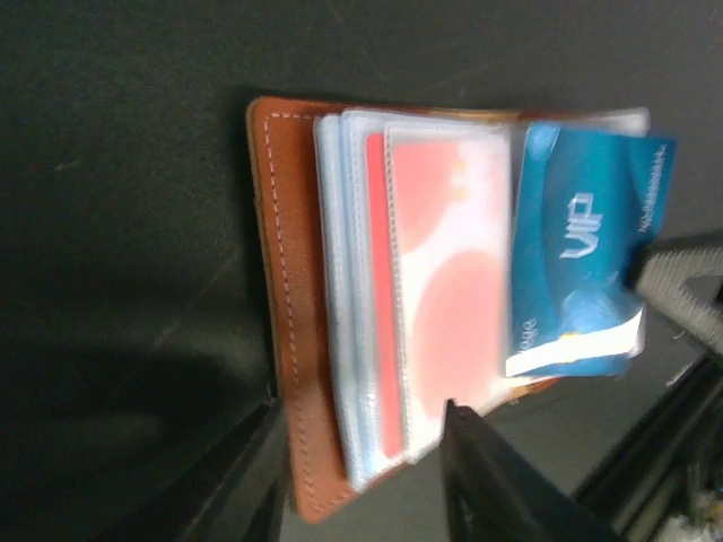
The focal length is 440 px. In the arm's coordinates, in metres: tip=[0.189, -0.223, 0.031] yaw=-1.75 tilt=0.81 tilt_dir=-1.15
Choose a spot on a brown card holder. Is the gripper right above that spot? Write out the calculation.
Brown card holder: at (279, 123)
Where the gripper would land: (322, 408)
Error right in the picture ≈ -0.013 m
Error up in the picture ≈ 0.067 m
Picture right, in the arm's axes = (cos(yaw), sin(yaw)) = (cos(-1.75), sin(-1.75)) = (-0.178, -0.984)
Picture up, in the arm's axes = (-sin(yaw), cos(yaw)) = (0.984, -0.178)
Move = error right × picture right + error up × picture up = -0.013 × (-0.178, -0.984) + 0.067 × (0.984, -0.178) = (0.068, 0.001) m
New position = tip + move = (0.189, -0.223) + (0.068, 0.001) = (0.257, -0.222) m
Distance to move = √(0.068² + 0.001²) = 0.068 m
Lined up (within 0.02 m)? 0.068 ≥ 0.02, so no
